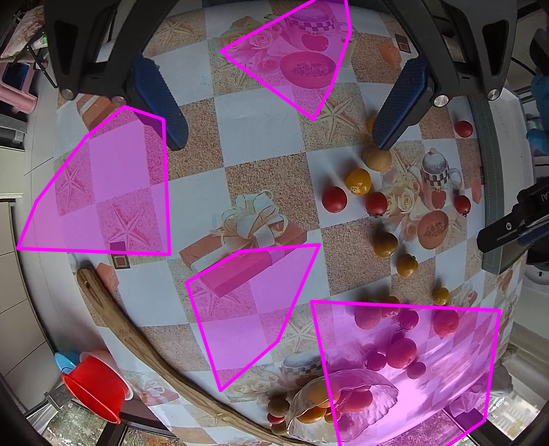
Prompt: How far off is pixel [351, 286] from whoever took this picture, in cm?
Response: Maybe 18.5 centimetres.

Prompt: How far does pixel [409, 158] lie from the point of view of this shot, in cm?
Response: Approximately 17.7 centimetres.

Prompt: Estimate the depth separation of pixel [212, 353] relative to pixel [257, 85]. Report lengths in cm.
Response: It's 2.5 centimetres deeper.

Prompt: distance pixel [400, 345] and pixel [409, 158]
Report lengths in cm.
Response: About 19.8 centimetres, straight-line.

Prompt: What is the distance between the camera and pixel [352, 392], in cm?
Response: Somewhere near 18.4 centimetres.

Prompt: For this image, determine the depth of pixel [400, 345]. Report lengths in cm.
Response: Looks like 18.4 centimetres.

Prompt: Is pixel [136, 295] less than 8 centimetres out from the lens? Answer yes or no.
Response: no

